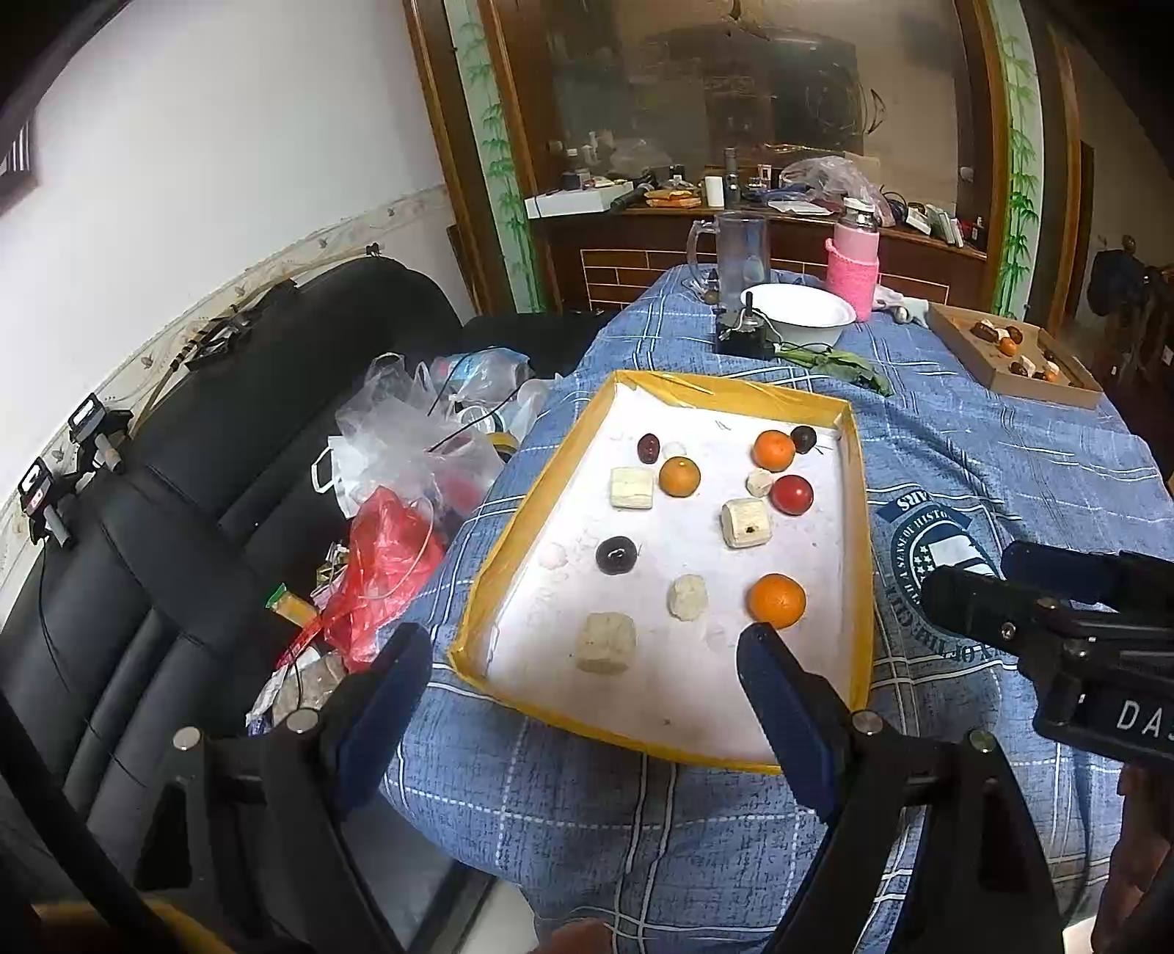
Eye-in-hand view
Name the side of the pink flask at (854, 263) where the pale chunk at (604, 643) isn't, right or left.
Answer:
Right
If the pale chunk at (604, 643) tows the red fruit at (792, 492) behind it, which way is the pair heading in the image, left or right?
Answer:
Left
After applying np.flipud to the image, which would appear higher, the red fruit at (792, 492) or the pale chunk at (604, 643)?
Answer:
The pale chunk
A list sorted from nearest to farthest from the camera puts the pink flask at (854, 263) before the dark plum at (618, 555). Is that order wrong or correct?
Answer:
Wrong
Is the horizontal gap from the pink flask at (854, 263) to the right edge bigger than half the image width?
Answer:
No
